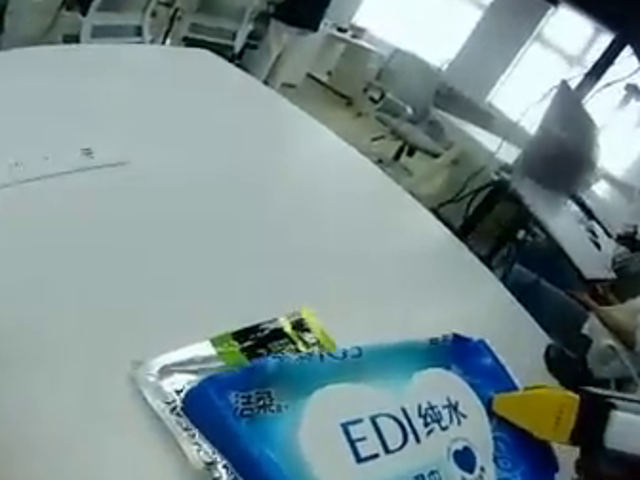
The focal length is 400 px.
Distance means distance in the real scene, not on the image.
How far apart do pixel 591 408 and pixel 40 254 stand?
380mm

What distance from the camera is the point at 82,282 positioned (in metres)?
0.262

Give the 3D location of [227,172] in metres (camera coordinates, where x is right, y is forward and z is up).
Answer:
(-0.109, 0.475, 0.085)

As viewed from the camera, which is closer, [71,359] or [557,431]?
[557,431]

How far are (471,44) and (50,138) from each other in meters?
4.346

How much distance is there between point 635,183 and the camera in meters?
2.821

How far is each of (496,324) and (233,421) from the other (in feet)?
1.484

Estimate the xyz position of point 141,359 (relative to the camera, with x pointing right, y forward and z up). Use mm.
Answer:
(-117, 236, -73)

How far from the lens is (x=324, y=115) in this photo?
340.5 centimetres

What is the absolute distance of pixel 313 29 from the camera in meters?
2.967

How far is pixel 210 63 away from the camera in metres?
0.866

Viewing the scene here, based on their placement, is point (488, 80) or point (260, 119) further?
point (488, 80)

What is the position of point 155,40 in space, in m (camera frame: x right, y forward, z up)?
(-1.183, 2.610, 1.593)

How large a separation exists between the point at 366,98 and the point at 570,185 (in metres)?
3.446

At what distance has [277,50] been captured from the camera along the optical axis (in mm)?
2993

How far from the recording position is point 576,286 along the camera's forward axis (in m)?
1.367

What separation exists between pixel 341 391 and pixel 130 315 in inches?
7.37

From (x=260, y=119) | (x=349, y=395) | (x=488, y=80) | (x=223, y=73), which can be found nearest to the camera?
(x=349, y=395)

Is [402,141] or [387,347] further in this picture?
[402,141]

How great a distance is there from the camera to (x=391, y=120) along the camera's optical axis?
2.593 metres

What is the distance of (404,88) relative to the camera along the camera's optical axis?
2.809 m

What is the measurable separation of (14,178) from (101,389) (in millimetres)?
264

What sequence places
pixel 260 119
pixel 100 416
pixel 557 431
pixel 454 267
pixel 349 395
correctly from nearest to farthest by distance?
pixel 349 395 < pixel 557 431 < pixel 100 416 < pixel 454 267 < pixel 260 119
